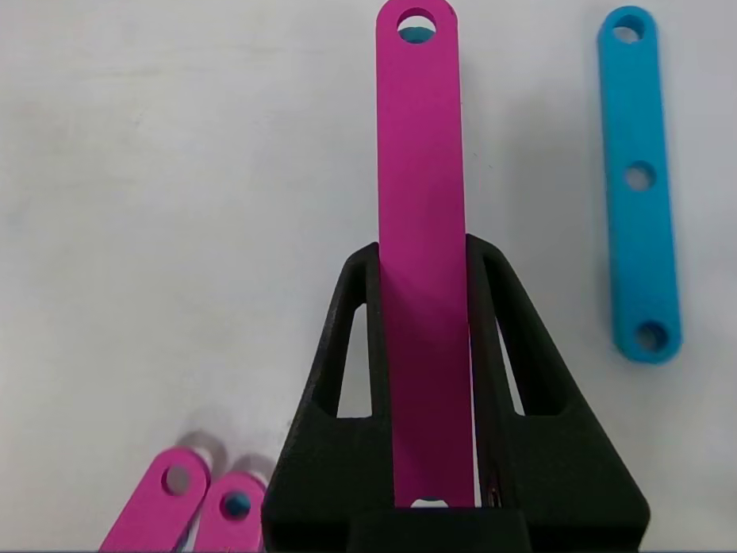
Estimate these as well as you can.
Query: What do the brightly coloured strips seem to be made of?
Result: Probably plastic
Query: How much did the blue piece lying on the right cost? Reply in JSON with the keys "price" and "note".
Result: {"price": null, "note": "The photo doesn't show what it cost."}
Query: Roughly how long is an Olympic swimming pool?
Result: An Olympic swimming pool is 50 metres long.
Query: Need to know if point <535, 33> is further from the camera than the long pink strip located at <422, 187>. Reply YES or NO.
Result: YES
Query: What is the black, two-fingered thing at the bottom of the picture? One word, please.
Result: Gripper
